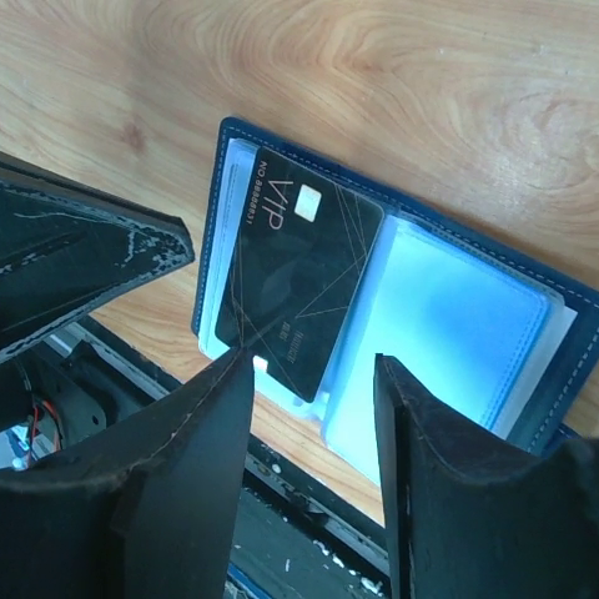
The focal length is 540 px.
Input: Suppose the image is mirrored so that its top and bottom trade places. Is the card holder seen at [512, 340] then on the right or left side?
Output: right
Input: Which way, right or left, should you tell someone standing behind the camera and facing the same way to turn so the card holder seen at [512, 340] is straight ahead?
Output: right
